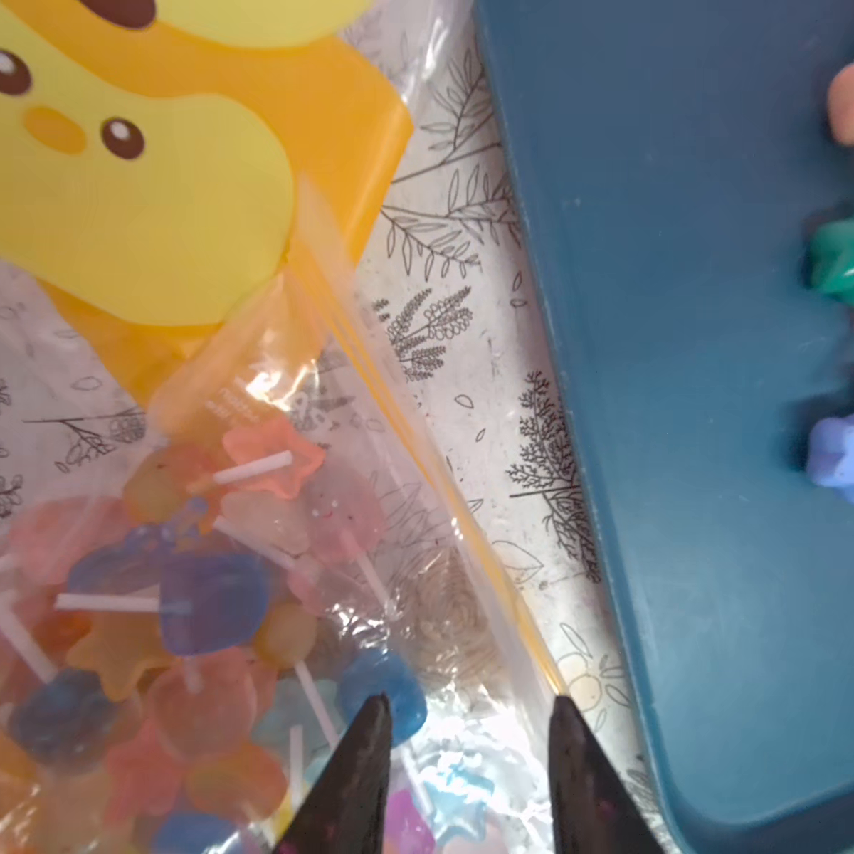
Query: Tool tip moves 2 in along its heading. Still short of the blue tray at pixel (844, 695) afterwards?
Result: Nope.
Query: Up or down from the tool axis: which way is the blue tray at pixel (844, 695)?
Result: Move down.
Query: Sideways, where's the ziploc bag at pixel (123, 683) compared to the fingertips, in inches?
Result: Something like 3.1 in to the left.
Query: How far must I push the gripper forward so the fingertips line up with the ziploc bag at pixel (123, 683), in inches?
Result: That'd be 0.4 in.
